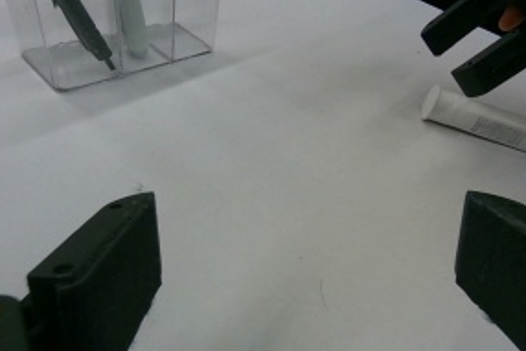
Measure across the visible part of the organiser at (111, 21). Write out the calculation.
Real size: about 13.1 cm
Opposite edges: (15, 27), (216, 27)
Apparent size = 216 - 15 = 201 px
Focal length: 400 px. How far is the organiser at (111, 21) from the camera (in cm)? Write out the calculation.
Depth = focal length * real size / apparent size = 400 * 13.1 / 201 = 26.1 cm
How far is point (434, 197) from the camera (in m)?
0.248
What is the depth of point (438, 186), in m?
0.257
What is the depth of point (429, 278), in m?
0.202
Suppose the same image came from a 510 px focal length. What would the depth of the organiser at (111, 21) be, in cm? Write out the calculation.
Depth = focal length * real size / apparent size = 510 * 13.1 / 201 = 33.2 cm
